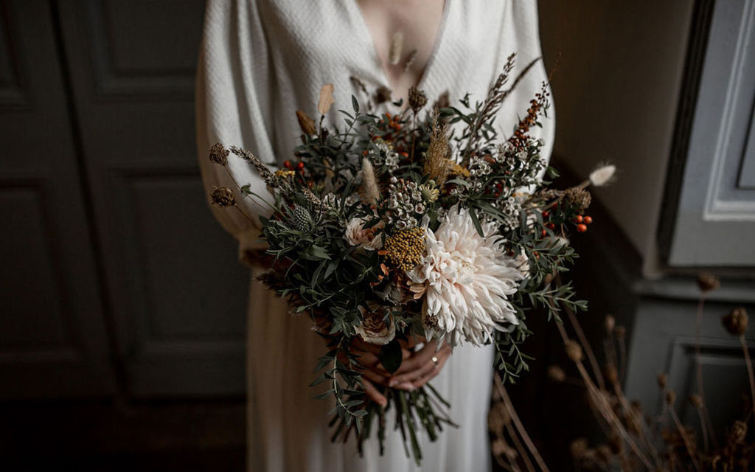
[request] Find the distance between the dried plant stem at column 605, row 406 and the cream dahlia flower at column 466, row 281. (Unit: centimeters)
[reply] 50.7 cm
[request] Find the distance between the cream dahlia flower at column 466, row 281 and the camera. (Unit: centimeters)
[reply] 87.6 cm
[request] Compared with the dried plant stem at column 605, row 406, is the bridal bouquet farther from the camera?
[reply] no
